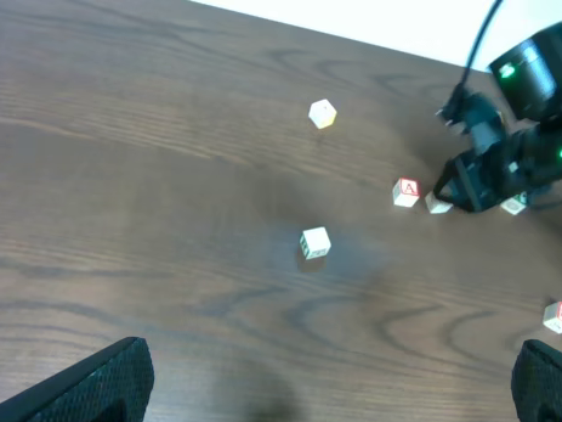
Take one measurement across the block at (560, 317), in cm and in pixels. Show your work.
Real size ≈ 4.4 cm
Edge pixels: (560, 302), (560, 332)
Size in pixels = 332 − 302 = 30 px
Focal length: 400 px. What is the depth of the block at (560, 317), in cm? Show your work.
Distance from the camera = focal length × real size / size in pixels = 400 × 4.4 / 30 = 58.7 cm
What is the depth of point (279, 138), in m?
0.62
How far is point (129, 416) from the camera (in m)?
0.09
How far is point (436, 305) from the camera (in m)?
0.55
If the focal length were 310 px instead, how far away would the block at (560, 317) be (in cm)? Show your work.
Distance from the camera = focal length × real size / size in pixels = 310 × 4.4 / 30 = 45.5 cm
